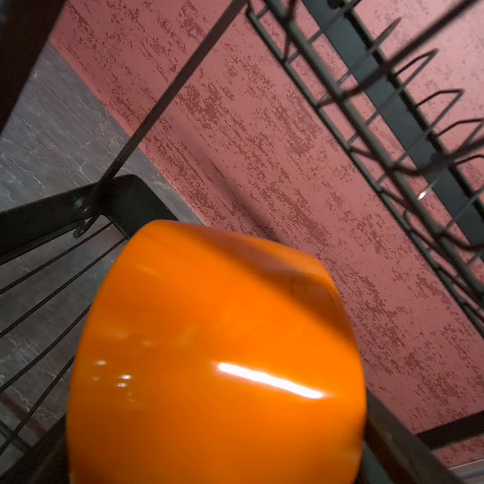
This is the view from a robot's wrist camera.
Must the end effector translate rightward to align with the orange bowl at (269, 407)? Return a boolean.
true

